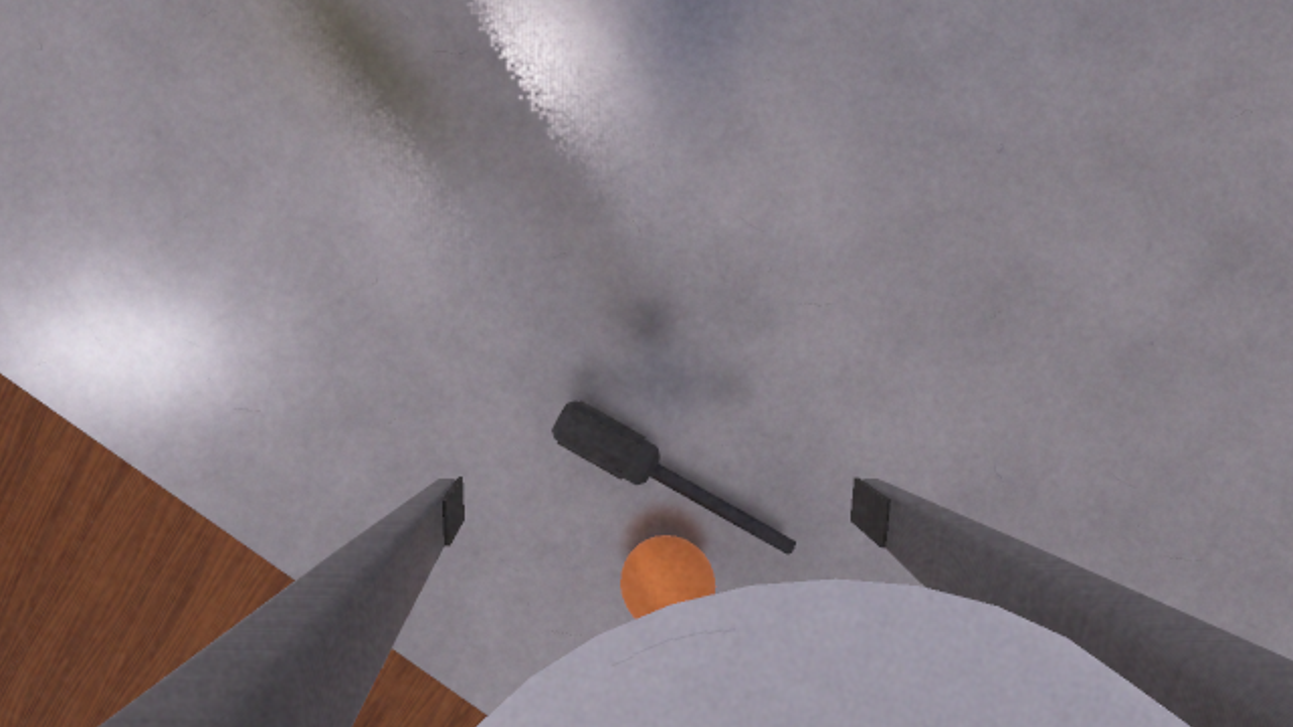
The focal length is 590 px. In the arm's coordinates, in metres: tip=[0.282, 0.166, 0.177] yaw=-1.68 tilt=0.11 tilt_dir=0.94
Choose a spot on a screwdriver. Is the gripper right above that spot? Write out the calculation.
Screwdriver: pixel (643, 463)
Going straight down, the gripper lands at: (653, 418)
Error right in the picture ~ -0.004 m
Error up in the picture ~ -0.017 m
Picture right, in the arm's axes = (cos(yaw), sin(yaw)) = (cos(-1.68), sin(-1.68)) = (-0.109, -0.994)
Picture up, in the arm's axes = (-sin(yaw), cos(yaw)) = (0.994, -0.109)
Move = error right * picture right + error up * picture up = -0.004 * (-0.109, -0.994) + (-0.017) * (0.994, -0.109) = (-0.016, 0.006) m
New position = tip + move = (0.282, 0.166) + (-0.016, 0.006) = (0.266, 0.172) m
Length of the move = sqrt((-0.016)**2 + 0.006**2) = 0.017 m
Lined up (within 0.02 m)? 0.017 < 0.02, so yes
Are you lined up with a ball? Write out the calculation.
Ball: pixel (665, 574)
Going straight down, the gripper lands at: (653, 418)
Error right in the picture ~ 0.006 m
Error up in the picture ~ -0.061 m
Picture right, in the arm's axes = (cos(yaw), sin(yaw)) = (cos(-1.68), sin(-1.68)) = (-0.109, -0.994)
Picture up, in the arm's axes = (-sin(yaw), cos(yaw)) = (0.994, -0.109)
Move = error right * picture right + error up * picture up = 0.006 * (-0.109, -0.994) + (-0.061) * (0.994, -0.109) = (-0.061, 0.001) m
New position = tip + move = (0.282, 0.166) + (-0.061, 0.001) = (0.221, 0.167) m
Length of the move = sqrt((-0.061)**2 + 0.001**2) = 0.061 m
Lined up (within 0.02 m)? 0.061 >= 0.02, so no
